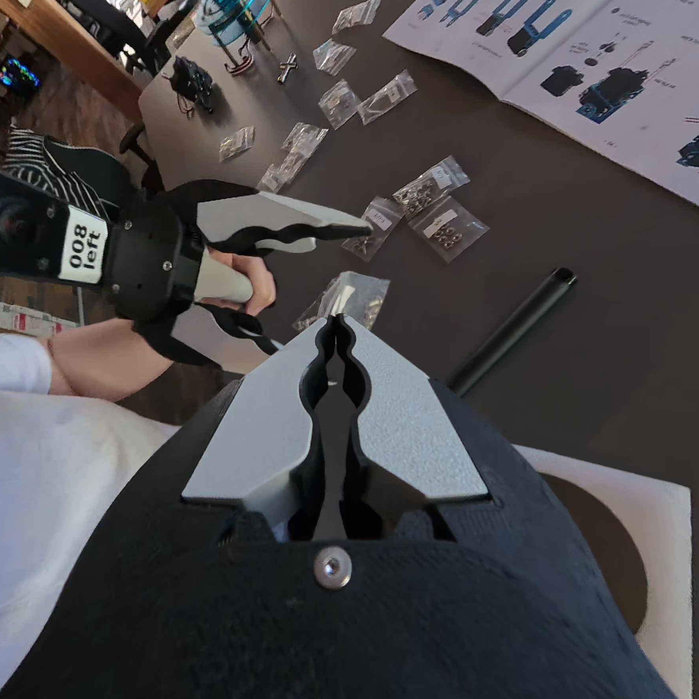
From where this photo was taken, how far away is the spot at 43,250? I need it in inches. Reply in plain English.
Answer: The spot at 43,250 sits 5.9in from the camera.
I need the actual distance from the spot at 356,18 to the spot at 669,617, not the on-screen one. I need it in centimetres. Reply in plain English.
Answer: The distance separating the spot at 356,18 and the spot at 669,617 is roughly 62.8cm.
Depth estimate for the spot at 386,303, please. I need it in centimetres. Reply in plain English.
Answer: From the lens, the spot at 386,303 is about 28.6cm away.
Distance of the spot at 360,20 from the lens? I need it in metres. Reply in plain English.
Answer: The z-distance from the camera to the spot at 360,20 is 0.404m.
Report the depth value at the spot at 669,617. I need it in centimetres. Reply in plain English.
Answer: Looking through the camera, the spot at 669,617 is about 16.4cm away.
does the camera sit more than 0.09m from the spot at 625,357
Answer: yep
